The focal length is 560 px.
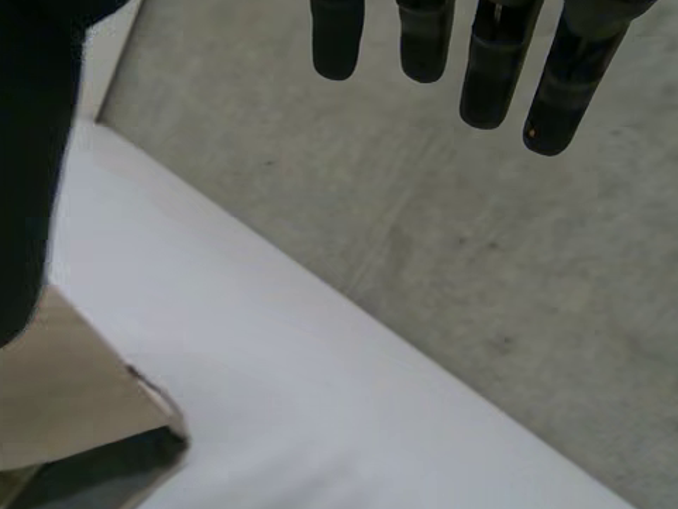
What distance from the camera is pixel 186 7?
908mm

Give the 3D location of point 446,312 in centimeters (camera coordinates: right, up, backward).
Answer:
(13.8, -7.5, -72.6)

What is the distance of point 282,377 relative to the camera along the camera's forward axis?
481 millimetres

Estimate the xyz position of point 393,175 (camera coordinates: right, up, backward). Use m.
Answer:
(0.073, 0.105, -0.756)

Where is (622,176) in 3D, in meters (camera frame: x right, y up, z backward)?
(0.316, 0.086, -0.637)

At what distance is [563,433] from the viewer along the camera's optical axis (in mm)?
664

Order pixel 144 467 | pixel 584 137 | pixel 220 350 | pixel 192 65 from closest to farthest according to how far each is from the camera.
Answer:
pixel 144 467
pixel 220 350
pixel 584 137
pixel 192 65

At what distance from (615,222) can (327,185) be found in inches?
14.54

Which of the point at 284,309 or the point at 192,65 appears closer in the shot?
the point at 284,309

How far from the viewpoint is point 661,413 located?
2.036 feet

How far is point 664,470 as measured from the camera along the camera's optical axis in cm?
61.9

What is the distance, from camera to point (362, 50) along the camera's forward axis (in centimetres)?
77.0

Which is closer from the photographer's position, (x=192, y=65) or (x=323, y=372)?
(x=323, y=372)

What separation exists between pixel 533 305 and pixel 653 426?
184mm

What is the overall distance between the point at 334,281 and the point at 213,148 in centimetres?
29.8

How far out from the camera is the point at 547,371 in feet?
2.206

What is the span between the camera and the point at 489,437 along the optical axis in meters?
0.601

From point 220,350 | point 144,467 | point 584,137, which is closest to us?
point 144,467

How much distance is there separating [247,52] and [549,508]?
72.8 centimetres

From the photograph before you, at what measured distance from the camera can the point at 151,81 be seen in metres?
0.943

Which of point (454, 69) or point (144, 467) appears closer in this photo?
point (144, 467)

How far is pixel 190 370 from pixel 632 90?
55.7cm

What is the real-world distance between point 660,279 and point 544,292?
0.120 meters
